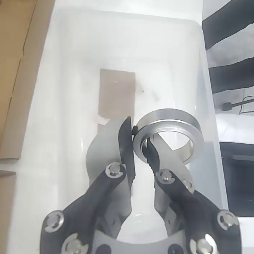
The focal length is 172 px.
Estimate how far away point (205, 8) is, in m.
1.27
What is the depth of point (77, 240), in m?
0.06
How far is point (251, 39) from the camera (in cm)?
133.8
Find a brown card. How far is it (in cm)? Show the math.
Location: (116, 92)
Edges: (99, 94), (135, 97)
Size in pixels = sqrt((135 - 99)^2 + (97 - 94)^2) = 36 px
Real size: about 6.2 cm
Distance from the camera = focal length * real size / size in pixels = 172 * 6.2 / 36 = 29.6 cm
